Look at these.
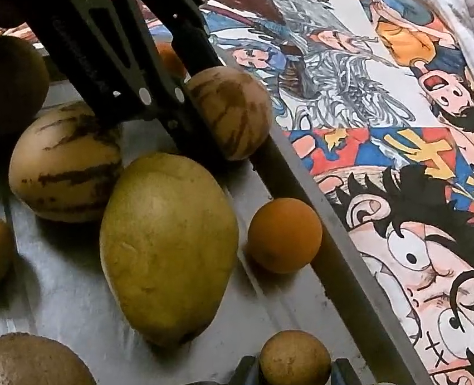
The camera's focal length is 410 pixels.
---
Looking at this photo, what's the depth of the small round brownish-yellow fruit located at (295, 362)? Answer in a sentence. The camera sees the small round brownish-yellow fruit located at (295, 362) at a depth of 5.3 inches.
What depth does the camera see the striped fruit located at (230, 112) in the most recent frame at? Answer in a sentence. As far as I can tell, the striped fruit located at (230, 112) in the most recent frame is 7.8 inches from the camera.
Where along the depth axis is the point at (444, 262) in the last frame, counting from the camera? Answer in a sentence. Looking through the camera, the point at (444, 262) in the last frame is about 9.0 inches away.
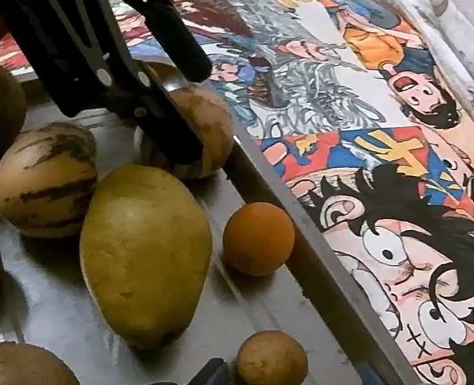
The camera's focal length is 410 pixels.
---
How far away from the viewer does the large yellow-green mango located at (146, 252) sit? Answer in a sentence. From the lens, the large yellow-green mango located at (146, 252) is about 5.6 inches away.
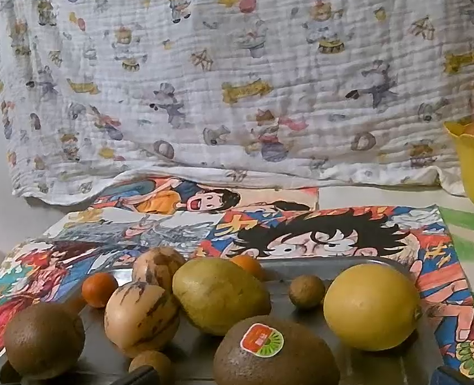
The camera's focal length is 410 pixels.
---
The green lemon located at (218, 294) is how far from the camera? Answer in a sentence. The green lemon located at (218, 294) sits 10.6 inches from the camera.
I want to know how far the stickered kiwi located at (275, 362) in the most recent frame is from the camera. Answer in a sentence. The stickered kiwi located at (275, 362) in the most recent frame has a depth from the camera of 7.5 inches.
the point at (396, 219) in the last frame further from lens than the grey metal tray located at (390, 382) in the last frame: yes
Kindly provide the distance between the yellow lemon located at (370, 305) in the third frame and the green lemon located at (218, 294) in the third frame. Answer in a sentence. The straight-line distance between the yellow lemon located at (370, 305) in the third frame and the green lemon located at (218, 294) in the third frame is 3.9 inches.
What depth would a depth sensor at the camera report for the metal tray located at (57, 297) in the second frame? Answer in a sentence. From the lens, the metal tray located at (57, 297) in the second frame is about 6.7 inches away.
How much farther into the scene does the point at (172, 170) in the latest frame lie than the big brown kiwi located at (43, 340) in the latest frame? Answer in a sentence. The point at (172, 170) in the latest frame is farther from the camera than the big brown kiwi located at (43, 340) in the latest frame by 16.9 inches.
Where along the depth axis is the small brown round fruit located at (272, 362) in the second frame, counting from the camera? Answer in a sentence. The distance between the lens and the small brown round fruit located at (272, 362) in the second frame is 6.0 inches.
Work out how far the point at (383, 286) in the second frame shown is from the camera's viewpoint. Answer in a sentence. Measured from the camera, the point at (383, 286) in the second frame shown is 8.5 inches away.
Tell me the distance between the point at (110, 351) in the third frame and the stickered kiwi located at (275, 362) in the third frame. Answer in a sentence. The distance of the point at (110, 351) in the third frame from the stickered kiwi located at (275, 362) in the third frame is about 5.9 inches.
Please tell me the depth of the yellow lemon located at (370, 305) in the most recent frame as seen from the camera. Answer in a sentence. The scene depth at the yellow lemon located at (370, 305) in the most recent frame is 8.9 inches.
